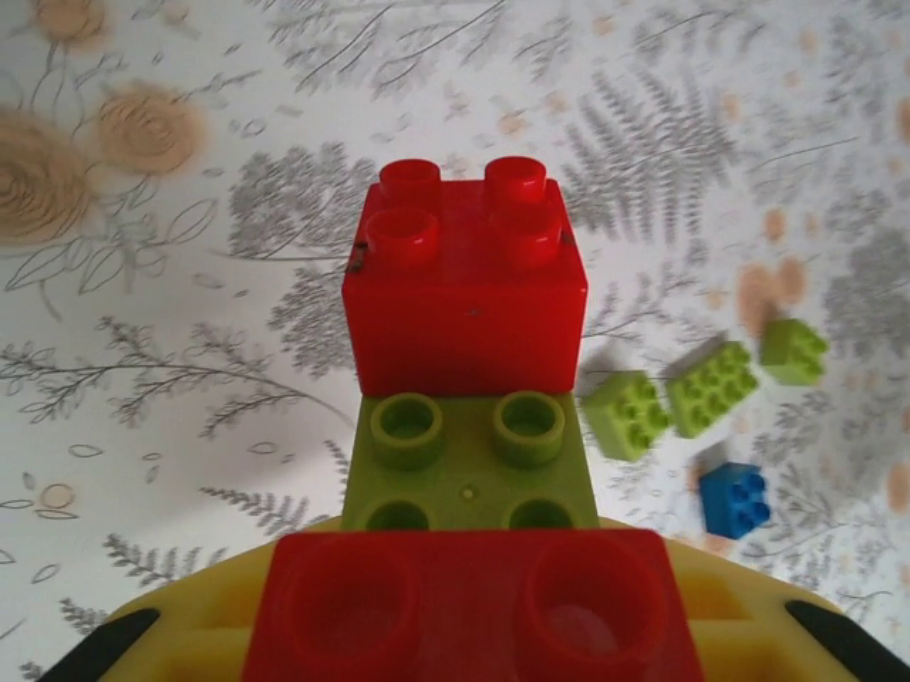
(1) Would a ruler show the blue brick at (735, 498) as wider than 10 mm?
Solution: yes
(2) Which is nearer to us in this shot, the green brick at (469, 462) or the red brick at (469, 604)?
Solution: The closer one is the red brick.
(3) Looking at this photo, what's the depth of the blue brick at (735, 498)?
Solution: Approximately 289 mm.
